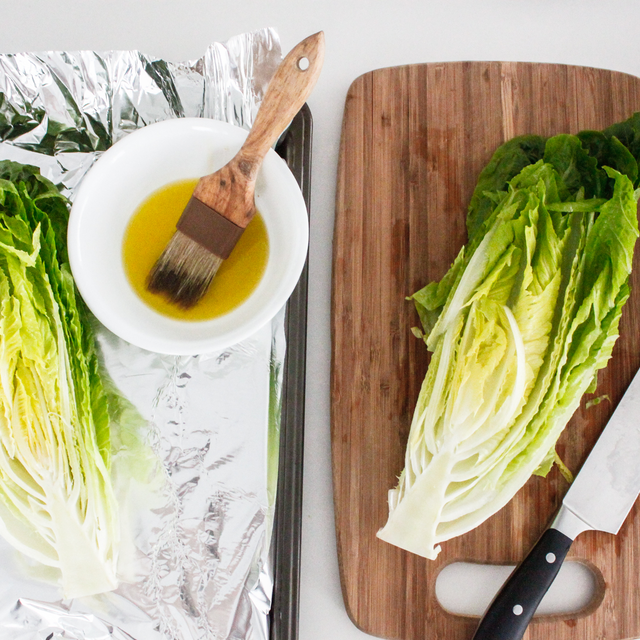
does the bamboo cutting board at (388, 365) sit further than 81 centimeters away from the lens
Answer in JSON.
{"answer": false}
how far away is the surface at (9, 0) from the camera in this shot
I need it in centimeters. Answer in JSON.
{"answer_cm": 57.1}
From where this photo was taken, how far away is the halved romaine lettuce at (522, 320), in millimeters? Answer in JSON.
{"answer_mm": 488}
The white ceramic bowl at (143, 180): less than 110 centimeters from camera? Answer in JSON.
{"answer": true}
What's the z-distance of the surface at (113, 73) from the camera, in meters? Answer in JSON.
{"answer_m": 0.529}
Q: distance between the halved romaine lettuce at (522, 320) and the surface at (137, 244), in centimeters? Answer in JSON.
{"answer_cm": 25.1}
